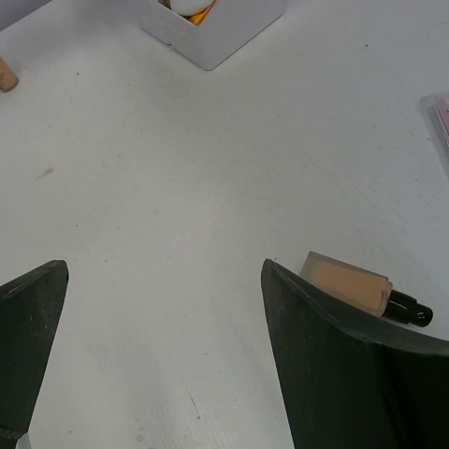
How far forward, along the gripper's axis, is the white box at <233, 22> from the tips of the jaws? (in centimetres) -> approximately 40.6 cm
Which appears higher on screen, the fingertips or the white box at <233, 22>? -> the white box at <233, 22>
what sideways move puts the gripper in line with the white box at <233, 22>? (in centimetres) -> right 7.1 cm
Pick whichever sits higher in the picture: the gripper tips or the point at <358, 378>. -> the gripper tips
